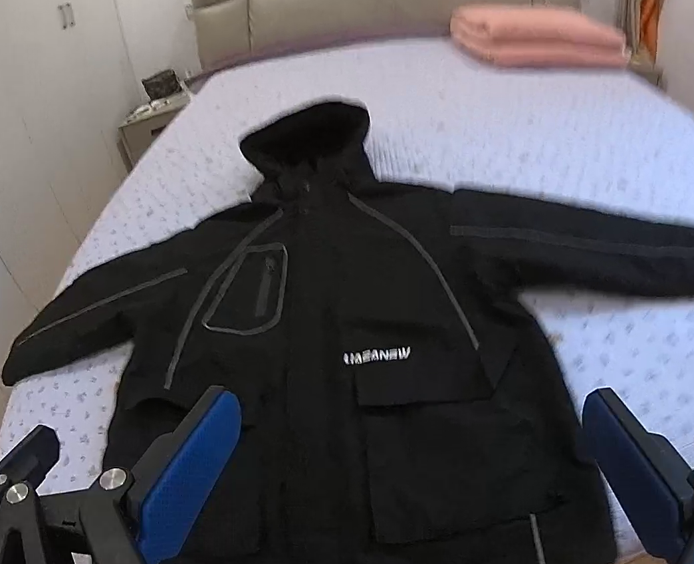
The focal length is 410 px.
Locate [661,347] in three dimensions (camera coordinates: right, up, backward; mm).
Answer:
(423, -94, -441)

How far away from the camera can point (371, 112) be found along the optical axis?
1090 millimetres

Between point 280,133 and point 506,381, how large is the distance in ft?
2.160

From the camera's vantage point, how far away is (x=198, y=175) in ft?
3.151

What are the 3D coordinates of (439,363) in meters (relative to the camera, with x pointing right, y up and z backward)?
(0.105, -0.095, -0.466)

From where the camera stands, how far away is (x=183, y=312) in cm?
59.6

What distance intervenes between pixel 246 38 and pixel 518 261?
70.63 inches

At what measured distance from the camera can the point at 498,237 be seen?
589mm

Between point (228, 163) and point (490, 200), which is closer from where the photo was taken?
point (490, 200)

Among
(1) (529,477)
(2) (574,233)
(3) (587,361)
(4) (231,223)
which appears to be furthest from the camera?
(4) (231,223)

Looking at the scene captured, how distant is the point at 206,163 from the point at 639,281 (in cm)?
99.3

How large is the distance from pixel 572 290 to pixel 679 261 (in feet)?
0.658

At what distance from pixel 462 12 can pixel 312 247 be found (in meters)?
1.561

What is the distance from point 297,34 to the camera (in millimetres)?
1718

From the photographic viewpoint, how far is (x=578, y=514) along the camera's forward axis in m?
0.311

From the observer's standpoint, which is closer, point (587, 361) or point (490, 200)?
point (587, 361)

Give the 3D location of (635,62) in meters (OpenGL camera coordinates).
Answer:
(1.571, 1.265, -1.672)

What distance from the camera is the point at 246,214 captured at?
762 mm

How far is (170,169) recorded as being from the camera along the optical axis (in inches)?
40.40

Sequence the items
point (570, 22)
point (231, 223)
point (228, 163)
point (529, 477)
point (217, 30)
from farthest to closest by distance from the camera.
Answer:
1. point (217, 30)
2. point (570, 22)
3. point (228, 163)
4. point (231, 223)
5. point (529, 477)

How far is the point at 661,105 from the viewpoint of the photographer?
3.405 ft

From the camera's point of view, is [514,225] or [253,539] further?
[514,225]

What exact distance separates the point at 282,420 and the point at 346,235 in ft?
1.076
